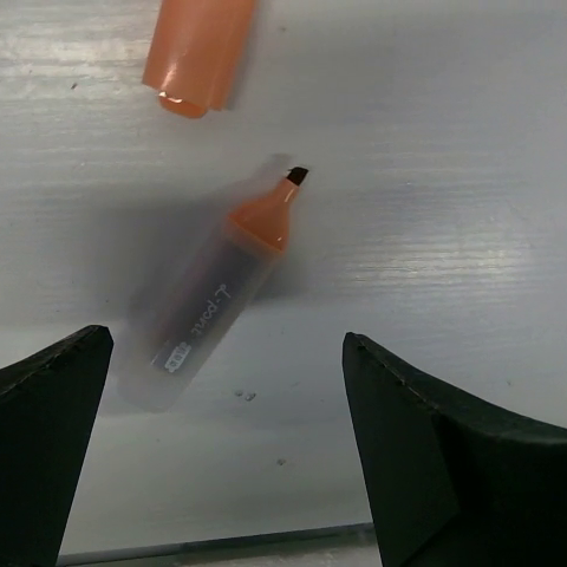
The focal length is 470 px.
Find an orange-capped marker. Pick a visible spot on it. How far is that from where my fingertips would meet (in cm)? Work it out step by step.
Where the fingertips would meet: at (223, 339), depth ≈ 14.9 cm
Orange-capped marker: at (201, 34), depth ≈ 12.3 cm
Forward = object depth − fingertip depth = 12.3 − 14.9 = -2.6 cm
Right of the fingertips ≈ -0.5 cm
Down from the fingertips ≈ -8.4 cm
Distance = √(forward² + right² + down²) = √((-2.6)² + (-0.5)² + (-8.4)²) = 8.8 cm
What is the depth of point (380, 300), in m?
0.177
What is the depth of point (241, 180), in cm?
15.4
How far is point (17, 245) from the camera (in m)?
0.156
